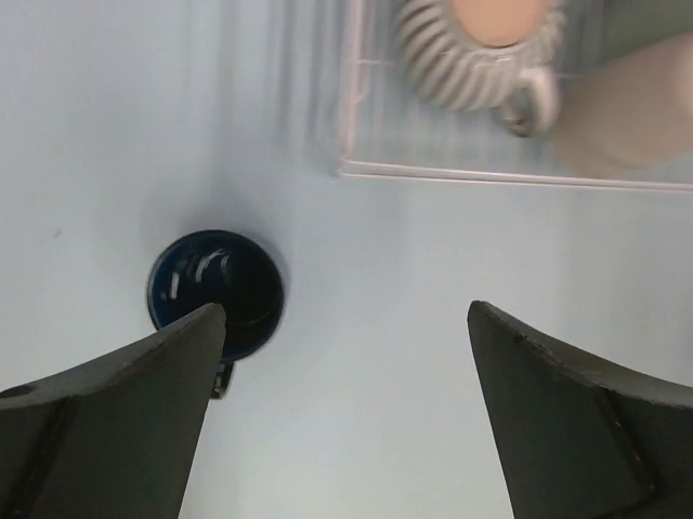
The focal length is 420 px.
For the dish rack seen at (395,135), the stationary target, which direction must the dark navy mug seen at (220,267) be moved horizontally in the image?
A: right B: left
A

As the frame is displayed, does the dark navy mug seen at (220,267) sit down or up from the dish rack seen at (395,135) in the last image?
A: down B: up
A

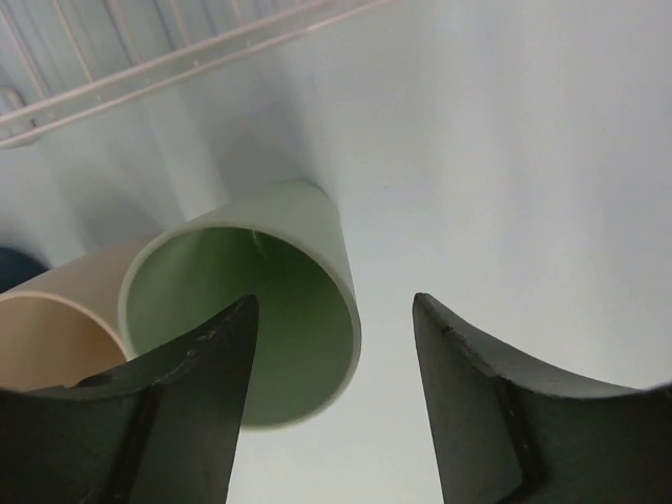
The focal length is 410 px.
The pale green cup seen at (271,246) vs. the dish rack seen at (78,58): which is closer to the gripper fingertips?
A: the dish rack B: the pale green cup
B

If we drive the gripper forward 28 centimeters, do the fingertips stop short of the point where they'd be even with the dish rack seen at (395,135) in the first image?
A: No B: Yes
A

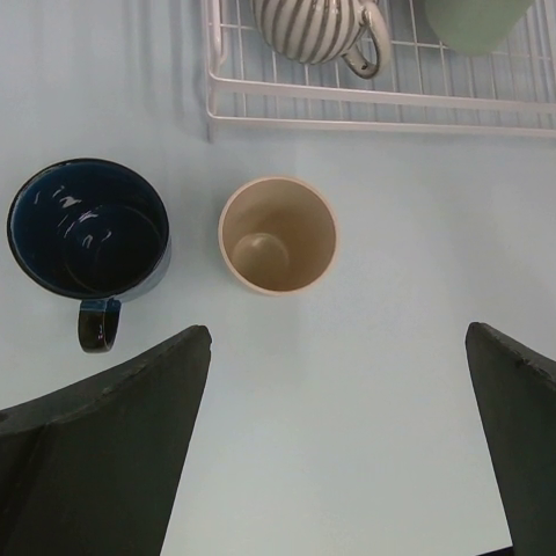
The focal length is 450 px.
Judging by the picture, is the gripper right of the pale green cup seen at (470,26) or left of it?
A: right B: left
B

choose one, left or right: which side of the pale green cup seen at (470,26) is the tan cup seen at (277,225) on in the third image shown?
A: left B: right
A

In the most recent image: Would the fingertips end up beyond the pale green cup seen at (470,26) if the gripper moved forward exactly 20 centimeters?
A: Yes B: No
B

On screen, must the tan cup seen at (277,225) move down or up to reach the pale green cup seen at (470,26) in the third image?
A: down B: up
B

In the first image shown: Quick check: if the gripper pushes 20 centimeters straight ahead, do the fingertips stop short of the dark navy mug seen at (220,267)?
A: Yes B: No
B

